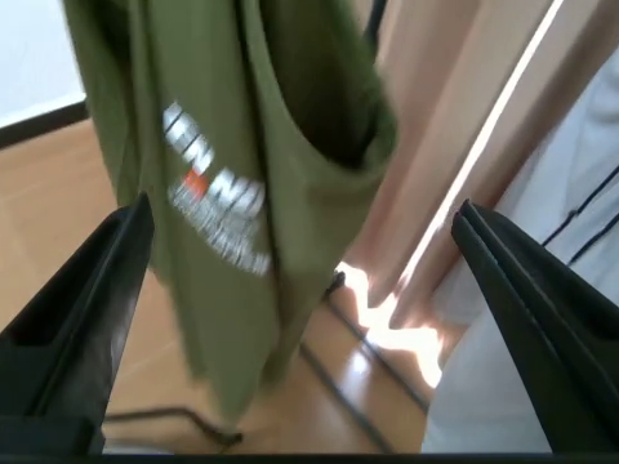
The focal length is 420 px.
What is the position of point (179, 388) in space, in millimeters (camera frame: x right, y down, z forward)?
(-331, 401, 1039)

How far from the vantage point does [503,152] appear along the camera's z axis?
672mm

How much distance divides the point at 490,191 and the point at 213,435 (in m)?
0.82

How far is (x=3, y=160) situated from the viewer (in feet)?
4.76

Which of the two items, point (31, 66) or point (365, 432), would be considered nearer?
point (365, 432)

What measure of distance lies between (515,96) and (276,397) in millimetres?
843

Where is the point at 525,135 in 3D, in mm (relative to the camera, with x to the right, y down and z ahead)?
(316, -141, 638)

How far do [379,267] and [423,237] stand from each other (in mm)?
226

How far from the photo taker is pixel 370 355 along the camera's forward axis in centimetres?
114.1

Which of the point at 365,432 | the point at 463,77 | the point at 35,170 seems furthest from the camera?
the point at 35,170

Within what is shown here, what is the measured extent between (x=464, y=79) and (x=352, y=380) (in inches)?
30.22

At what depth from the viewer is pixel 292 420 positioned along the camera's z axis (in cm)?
102.4

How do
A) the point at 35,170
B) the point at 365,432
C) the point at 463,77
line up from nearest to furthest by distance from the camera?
the point at 463,77, the point at 365,432, the point at 35,170

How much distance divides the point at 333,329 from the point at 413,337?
0.22 meters

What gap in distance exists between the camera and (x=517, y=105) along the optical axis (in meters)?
0.60

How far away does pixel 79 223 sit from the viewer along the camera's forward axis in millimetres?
1319

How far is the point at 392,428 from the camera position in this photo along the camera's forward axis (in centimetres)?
103.5

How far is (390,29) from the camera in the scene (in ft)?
2.56

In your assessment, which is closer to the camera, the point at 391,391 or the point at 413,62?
the point at 413,62

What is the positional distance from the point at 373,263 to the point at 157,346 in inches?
24.73

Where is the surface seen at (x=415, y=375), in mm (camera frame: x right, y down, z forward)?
(278, 379, 1120)

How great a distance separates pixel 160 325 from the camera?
1.14 m
